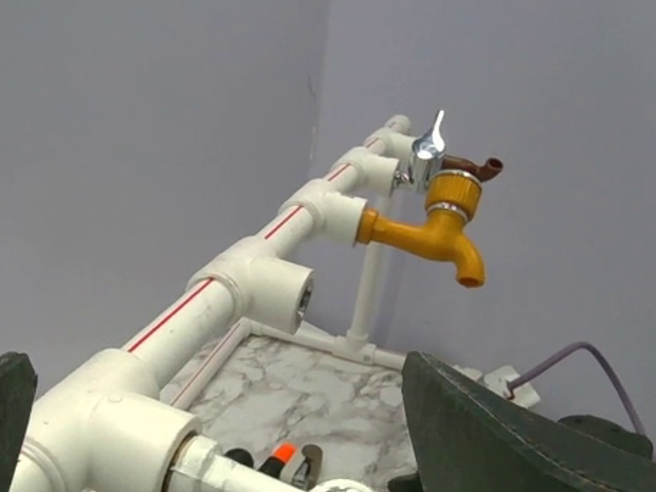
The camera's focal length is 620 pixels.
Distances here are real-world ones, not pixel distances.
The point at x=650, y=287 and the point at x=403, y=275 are 0.349 m apart.
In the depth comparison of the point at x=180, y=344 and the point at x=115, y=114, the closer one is the point at x=180, y=344.
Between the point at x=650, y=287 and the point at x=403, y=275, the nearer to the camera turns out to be the point at x=650, y=287.
